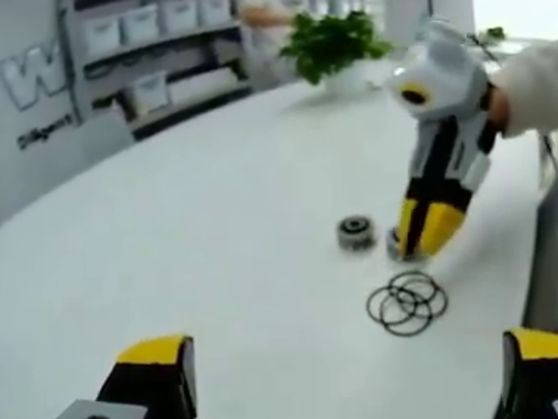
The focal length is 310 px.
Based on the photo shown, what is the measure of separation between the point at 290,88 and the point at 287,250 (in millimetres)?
1176

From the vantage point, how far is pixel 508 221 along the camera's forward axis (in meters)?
0.284

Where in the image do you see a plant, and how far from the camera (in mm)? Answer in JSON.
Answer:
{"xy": [330, 44], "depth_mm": 840}

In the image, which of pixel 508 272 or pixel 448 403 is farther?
pixel 508 272

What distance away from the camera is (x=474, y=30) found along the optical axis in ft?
12.342

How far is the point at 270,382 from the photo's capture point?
0.685 feet

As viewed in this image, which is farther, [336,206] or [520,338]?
[336,206]

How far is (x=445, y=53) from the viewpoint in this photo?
0.198m

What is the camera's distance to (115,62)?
220.9 cm

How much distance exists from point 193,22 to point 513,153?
237.2cm

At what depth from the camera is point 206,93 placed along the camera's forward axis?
2512 millimetres

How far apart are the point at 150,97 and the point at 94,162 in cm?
134.2

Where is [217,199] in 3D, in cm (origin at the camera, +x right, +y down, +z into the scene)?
(-10.0, -1.6, 49.9)

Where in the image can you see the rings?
[405,303]

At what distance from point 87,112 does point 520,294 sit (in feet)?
8.717

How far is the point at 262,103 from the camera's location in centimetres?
116.4

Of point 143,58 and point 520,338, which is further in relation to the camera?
point 143,58

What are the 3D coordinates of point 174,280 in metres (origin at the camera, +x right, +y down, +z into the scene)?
(-0.123, 0.081, 0.342)

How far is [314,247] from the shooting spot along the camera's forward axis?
0.337m
